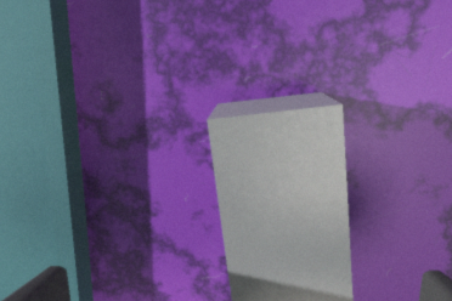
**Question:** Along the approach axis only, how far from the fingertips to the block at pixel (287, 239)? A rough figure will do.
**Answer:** Approximately 15 millimeters

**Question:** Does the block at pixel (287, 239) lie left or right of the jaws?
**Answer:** Right

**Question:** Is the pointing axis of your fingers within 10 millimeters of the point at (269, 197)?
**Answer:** No

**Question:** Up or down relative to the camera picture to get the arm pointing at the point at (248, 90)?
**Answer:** Up

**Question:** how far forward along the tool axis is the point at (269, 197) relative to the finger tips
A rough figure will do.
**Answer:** Approximately 16 millimeters

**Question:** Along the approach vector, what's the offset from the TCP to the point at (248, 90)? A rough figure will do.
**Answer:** Approximately 56 millimeters

